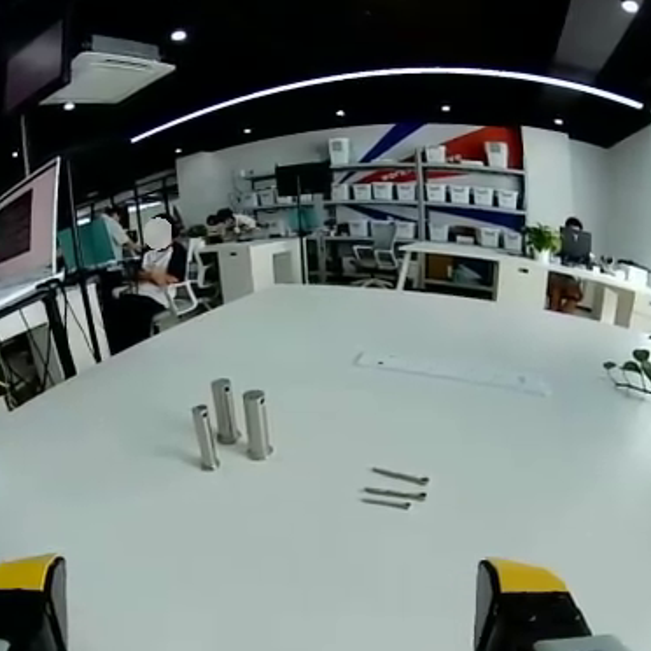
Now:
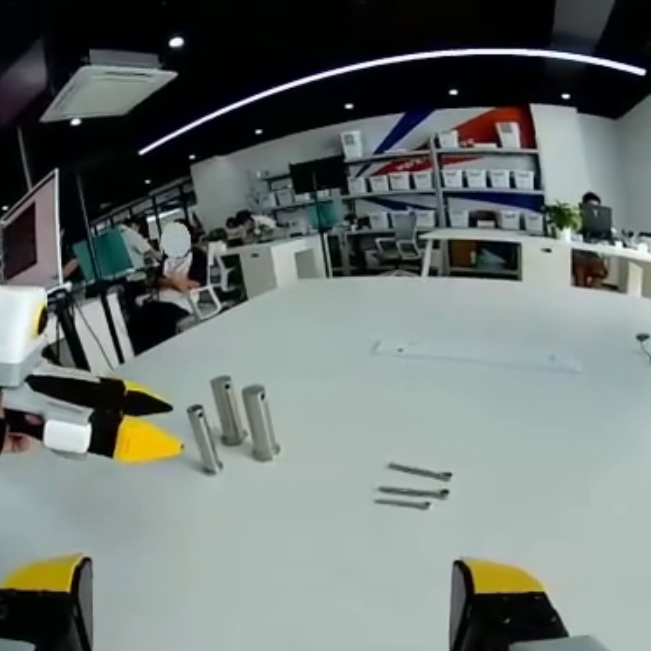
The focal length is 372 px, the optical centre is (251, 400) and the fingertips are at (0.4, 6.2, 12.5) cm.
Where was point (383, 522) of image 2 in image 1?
[368, 522]
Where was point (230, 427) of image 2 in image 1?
[225, 427]
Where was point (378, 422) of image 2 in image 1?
[362, 430]
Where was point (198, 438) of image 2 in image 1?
[200, 436]
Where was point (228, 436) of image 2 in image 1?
[223, 435]
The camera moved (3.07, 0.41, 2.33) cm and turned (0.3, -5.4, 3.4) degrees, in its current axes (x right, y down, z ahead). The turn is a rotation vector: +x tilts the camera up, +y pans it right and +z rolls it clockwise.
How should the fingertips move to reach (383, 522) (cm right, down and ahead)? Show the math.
Match in image 1: (368, 522)
Lens distortion: noticeable, but triangulation still works here
With the camera's turn undone = (368, 522) rotated by (-0.3, 5.4, -3.4) degrees = (416, 520)
Shift in x = 416 - 383 = 33 px
Pixels from centre = 416 - 251 = 165 px
Depth = (focal length × move right - pixels from centre × move ahead) / shift = (372 × 3.07 - 165 × 2.33) / 33 = (1142.04 - 384.45) / 33 = 757.59 / 33 = 23.0 cm
Right of the camera ≈ 8.8 cm
Down from the camera ≈ 8.2 cm
Offset = (right, down, depth) - fingertips = (8.8, 8.2, 23.0) - (0.4, 6.2, 12.5) = (8.4, 2.0, 10.5) cm
If I closed now, would that point be between the fingertips? no
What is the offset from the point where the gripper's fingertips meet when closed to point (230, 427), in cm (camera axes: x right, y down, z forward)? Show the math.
Match in image 1: (225, 427)
Lens distortion: small
With the camera's turn undone = (225, 427) rotated by (-0.3, 5.4, -3.4) degrees = (262, 429)
Shift in x = 262 - 230 = 32 px
Pixels from centre = 262 - 251 = 11 px
Depth = (focal length × move right - pixels from centre × move ahead) / shift = (372 × 3.07 - 11 × 2.33) / 32 = (1142.04 - 25.63) / 32 = 1116.41 / 32 = 34.9 cm
Right of the camera = (x - centre x) × depth / focal length = (230 - 251) × 34.9 / 372 = -2.0 cm
Down from the camera = (y - centre y) × depth / focal length = (427 - 400) × 34.9 / 372 = 2.5 cm
Offset = (right, down, depth) - fingertips = (-2.0, 2.5, 34.9) - (0.4, 6.2, 12.5) = (-2.4, -3.7, 22.4) cm
If I closed now, would that point be between the fingertips? no
